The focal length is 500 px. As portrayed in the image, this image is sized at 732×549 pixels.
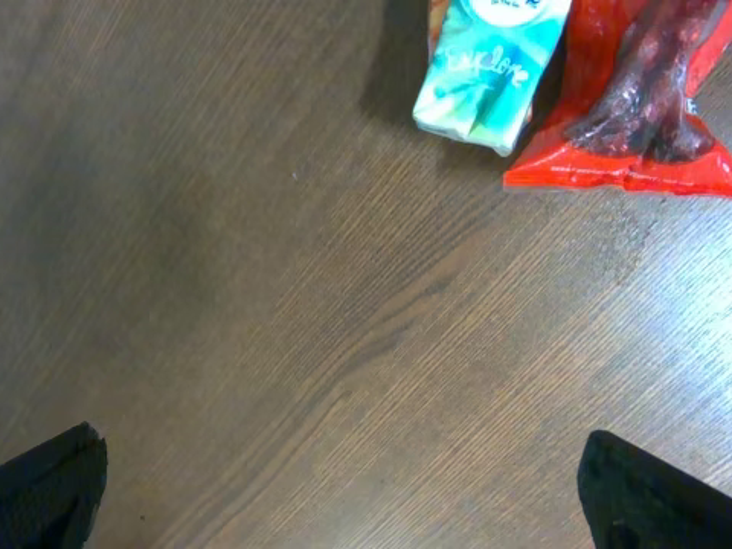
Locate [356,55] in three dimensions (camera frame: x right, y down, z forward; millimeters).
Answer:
(-6, -132, 298)

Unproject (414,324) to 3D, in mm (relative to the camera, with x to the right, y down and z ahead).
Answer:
(29, 31, 308)

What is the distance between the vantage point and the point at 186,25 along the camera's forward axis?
31.4 cm

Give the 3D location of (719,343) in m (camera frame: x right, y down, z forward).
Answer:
(0.195, 0.038, 0.281)

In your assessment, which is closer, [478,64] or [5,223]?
[478,64]

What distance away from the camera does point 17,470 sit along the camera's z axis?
0.070m

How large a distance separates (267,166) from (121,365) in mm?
180

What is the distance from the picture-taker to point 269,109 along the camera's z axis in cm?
31.0

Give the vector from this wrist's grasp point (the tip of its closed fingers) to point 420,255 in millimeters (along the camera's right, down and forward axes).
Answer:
(38, -46, 209)

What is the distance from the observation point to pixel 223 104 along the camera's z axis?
0.315 m

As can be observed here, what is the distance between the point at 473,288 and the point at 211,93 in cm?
20.8

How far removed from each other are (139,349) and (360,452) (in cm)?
17.1

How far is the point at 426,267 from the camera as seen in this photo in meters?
0.304

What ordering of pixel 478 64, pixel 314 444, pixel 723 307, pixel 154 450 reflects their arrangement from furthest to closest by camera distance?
pixel 154 450
pixel 314 444
pixel 723 307
pixel 478 64

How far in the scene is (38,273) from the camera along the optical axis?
35.3 cm

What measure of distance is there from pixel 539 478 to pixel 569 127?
0.674ft

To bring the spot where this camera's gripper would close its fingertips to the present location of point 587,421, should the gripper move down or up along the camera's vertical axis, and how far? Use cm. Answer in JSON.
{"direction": "down", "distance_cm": 5.2}

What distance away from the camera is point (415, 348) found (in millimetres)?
310

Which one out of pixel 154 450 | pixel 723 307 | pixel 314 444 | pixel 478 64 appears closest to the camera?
pixel 478 64

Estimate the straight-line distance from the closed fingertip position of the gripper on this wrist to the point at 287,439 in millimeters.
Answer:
253

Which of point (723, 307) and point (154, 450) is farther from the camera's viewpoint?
point (154, 450)

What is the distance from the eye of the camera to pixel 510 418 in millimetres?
305

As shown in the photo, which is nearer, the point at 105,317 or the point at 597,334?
the point at 597,334

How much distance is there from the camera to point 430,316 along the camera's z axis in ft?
1.004

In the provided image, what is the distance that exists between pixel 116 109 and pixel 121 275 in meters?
0.115

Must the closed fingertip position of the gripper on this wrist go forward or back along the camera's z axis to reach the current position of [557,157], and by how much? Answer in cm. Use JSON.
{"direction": "forward", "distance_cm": 13.7}

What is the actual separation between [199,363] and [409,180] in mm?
188
